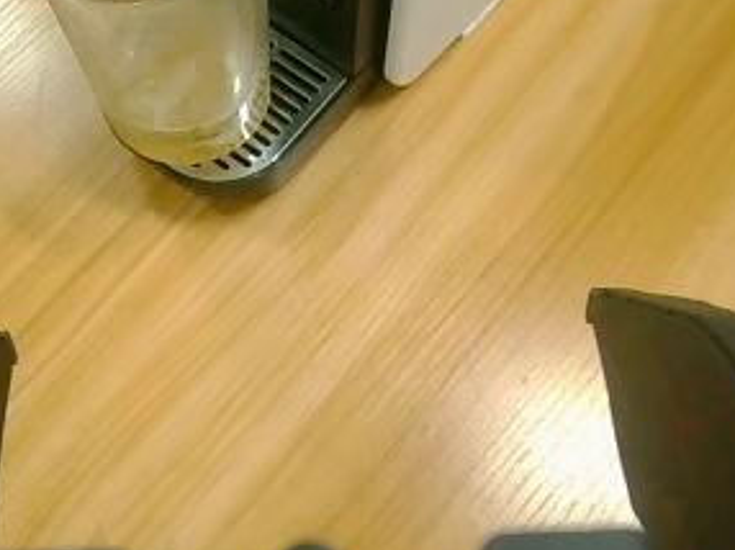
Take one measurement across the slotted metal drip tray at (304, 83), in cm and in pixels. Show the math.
Real span ≈ 6.4 cm
Opposite edges: (220, 182), (311, 54)
Span in the image = √((311 − 220)² + (182 − 54)²) = 157 px
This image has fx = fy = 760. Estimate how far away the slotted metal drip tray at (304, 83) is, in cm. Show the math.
Distance = focal length × real span ÷ span in the image = 760 × 6.4 ÷ 157 = 31.0 cm
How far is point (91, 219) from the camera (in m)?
0.31
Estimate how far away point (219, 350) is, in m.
0.30
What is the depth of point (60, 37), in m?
0.34
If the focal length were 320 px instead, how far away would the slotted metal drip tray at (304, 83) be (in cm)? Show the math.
Distance = focal length × real span ÷ span in the image = 320 × 6.4 ÷ 157 = 13.0 cm
